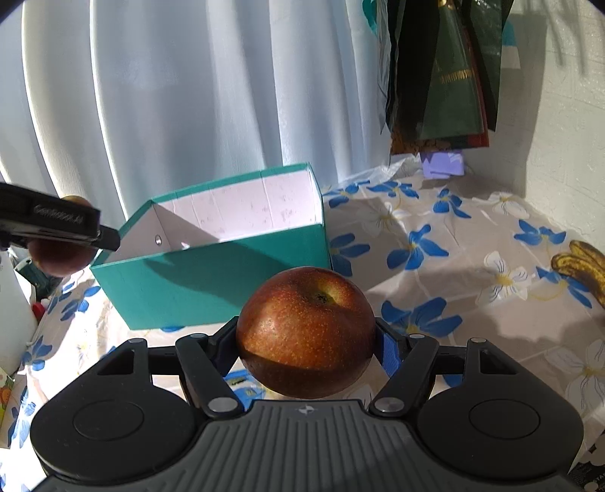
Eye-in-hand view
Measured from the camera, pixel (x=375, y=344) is 11 cm away.
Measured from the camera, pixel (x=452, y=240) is 37 cm away.
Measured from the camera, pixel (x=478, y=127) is 29 cm away.
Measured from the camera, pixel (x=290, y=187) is 44 cm away.
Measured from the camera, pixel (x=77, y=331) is 33 cm away.
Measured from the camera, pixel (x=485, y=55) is 25 cm away.
